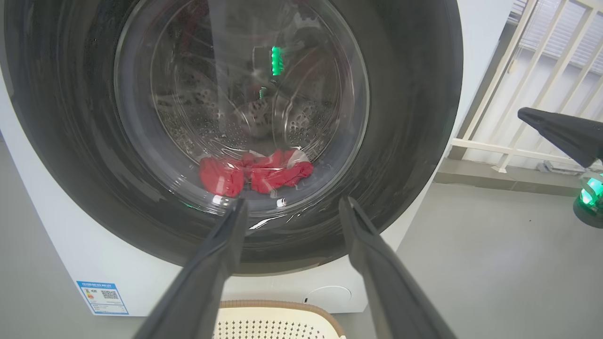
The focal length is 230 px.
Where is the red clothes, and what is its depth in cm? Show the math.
Pixel: (257, 172)
Edges: (201, 179), (313, 167)
Apparent size = sqrt((313 - 201)**2 + (179 - 167)**2) = 113 px
Actual size ~ 17.8 cm
Depth = focal length * actual size / apparent size = 230 * 17.8 / 113 = 36.2 cm
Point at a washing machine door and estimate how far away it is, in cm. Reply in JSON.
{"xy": [414, 141], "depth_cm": 27.6}
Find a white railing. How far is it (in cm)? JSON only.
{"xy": [532, 94], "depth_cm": 128.6}
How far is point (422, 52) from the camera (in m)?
0.226
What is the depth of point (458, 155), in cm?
153.4
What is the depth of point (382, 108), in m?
0.266
